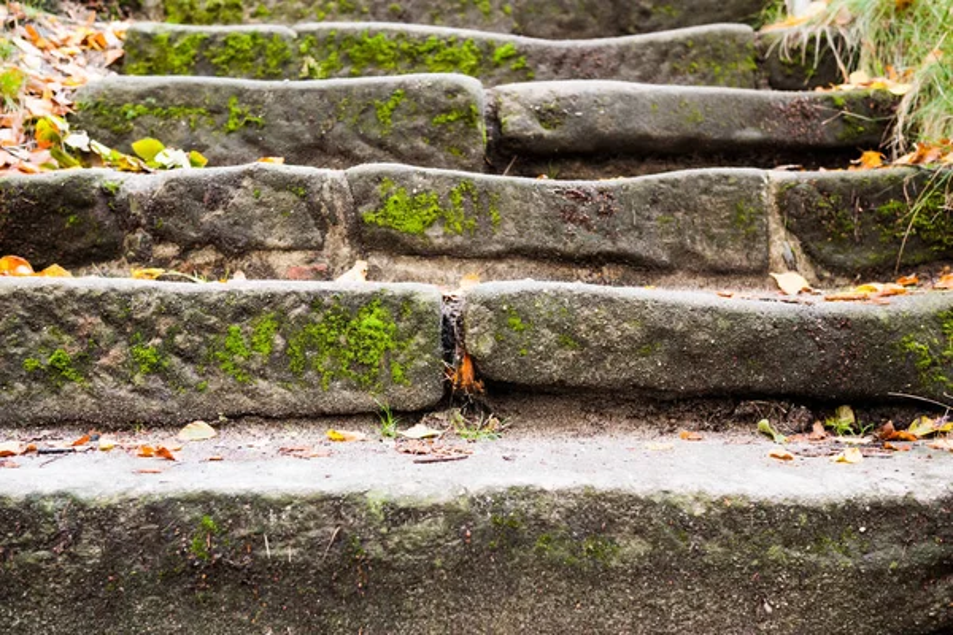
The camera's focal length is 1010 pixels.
What's the distance from my viewpoint to the stone step near column 466, row 119?
[A] 1.0 m
[B] 1.8 m
Answer: [B] 1.8 m
The stone step near column 466, row 119, length end to end?
[A] 1.5 m
[B] 2.9 m
Answer: [A] 1.5 m
